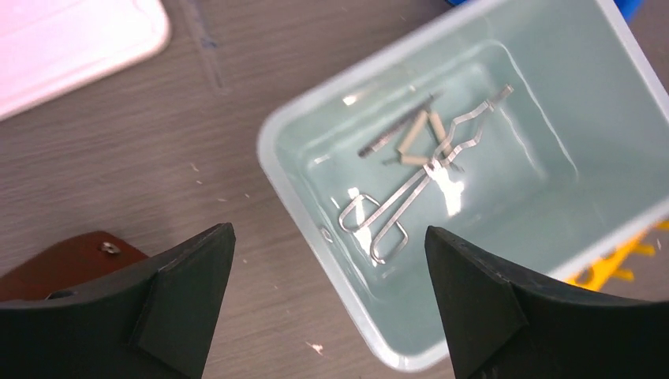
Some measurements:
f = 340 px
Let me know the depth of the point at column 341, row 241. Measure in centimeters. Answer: 37.9
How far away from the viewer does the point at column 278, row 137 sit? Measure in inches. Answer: 9.7
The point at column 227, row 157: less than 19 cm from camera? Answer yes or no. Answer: no
